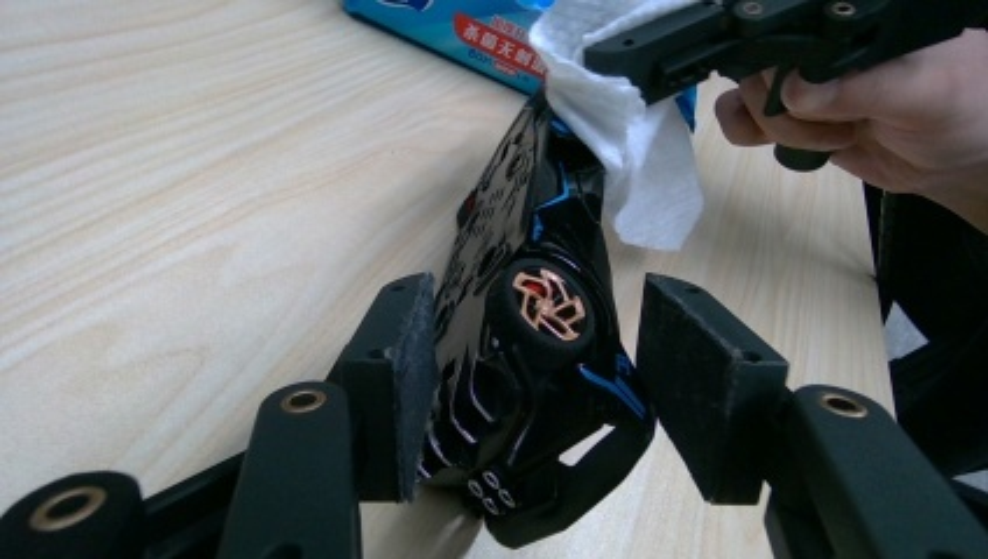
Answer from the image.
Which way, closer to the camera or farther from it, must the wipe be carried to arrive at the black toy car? closer
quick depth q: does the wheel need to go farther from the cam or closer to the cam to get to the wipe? farther
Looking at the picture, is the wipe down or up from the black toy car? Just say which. up
